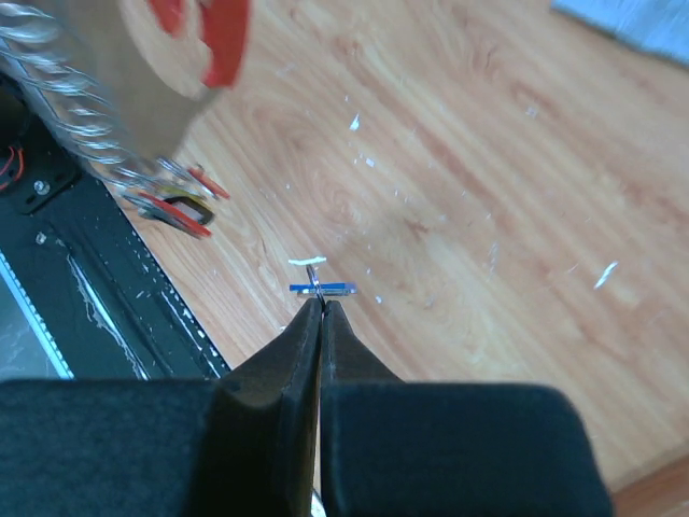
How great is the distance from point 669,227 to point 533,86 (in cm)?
16.7

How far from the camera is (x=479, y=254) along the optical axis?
357 mm

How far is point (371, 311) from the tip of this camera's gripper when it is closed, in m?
0.213

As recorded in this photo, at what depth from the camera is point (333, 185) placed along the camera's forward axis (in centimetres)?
38.4

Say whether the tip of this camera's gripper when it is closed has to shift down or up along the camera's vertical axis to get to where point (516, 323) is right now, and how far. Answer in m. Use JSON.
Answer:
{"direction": "down", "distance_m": 0.036}

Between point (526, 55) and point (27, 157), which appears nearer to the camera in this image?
point (526, 55)

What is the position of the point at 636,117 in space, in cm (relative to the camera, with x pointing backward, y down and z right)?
(-36.4, -12.1, 26.0)

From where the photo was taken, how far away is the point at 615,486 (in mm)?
310

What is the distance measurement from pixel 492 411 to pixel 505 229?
0.352 metres

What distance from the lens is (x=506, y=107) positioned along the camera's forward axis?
380 millimetres

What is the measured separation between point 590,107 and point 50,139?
52.0 centimetres

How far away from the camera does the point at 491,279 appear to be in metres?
0.352

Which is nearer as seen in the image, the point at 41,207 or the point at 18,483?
the point at 18,483

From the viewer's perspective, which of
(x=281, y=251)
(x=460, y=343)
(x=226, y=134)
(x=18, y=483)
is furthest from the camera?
(x=226, y=134)

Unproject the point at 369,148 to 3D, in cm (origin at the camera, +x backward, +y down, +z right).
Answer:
(-38.7, -10.0, 2.6)

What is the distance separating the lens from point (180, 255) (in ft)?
1.273

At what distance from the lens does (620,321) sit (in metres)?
0.333

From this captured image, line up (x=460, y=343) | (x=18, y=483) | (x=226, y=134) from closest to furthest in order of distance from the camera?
(x=18, y=483), (x=460, y=343), (x=226, y=134)

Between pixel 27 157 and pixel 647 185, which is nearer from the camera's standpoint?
pixel 647 185

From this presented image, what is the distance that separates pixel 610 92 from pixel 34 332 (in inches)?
22.52

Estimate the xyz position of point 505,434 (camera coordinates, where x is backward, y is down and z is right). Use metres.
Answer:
(-0.031, 0.013, 0.012)

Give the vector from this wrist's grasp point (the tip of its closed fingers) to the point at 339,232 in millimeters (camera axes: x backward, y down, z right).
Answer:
(-225, -41, 5)

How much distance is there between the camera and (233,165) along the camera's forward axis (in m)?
0.400

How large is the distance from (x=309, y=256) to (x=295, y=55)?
20.7cm

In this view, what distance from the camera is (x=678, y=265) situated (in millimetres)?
336

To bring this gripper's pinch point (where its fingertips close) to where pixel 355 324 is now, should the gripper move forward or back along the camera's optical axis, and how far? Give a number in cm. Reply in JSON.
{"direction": "forward", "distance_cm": 20.8}

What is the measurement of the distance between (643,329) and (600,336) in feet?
0.111
